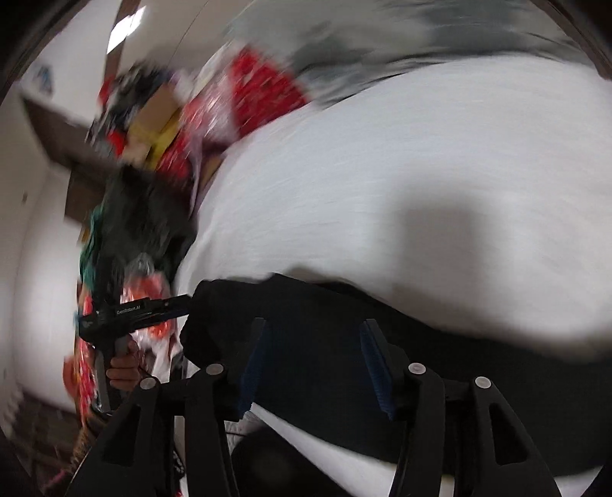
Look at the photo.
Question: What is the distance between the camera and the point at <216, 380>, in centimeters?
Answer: 7.0

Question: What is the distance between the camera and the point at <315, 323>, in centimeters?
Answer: 19.9

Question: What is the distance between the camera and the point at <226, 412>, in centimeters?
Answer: 6.2

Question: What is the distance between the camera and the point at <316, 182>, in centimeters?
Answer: 29.3

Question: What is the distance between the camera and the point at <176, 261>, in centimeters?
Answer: 59.2

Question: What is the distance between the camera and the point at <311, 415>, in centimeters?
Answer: 17.4

